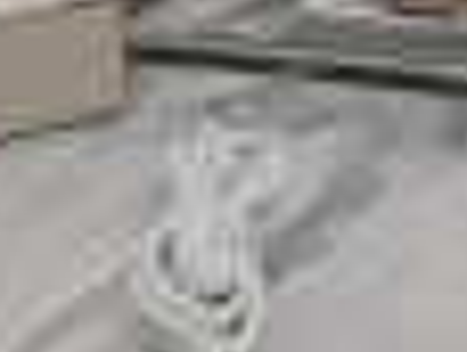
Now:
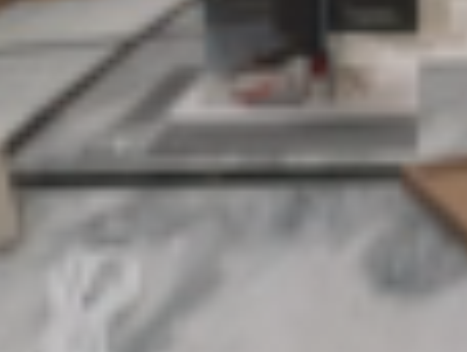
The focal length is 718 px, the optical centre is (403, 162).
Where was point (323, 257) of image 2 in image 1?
out of view
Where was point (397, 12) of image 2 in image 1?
out of view
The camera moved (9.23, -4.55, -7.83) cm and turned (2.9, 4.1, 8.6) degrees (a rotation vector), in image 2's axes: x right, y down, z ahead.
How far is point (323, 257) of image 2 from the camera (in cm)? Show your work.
Same point in image 1: out of view, so can't triangulate
Depth by eye ≈ 52.7 cm
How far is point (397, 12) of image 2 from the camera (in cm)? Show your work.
Same point in image 1: out of view, so can't triangulate
Depth by eye ≈ 73.9 cm
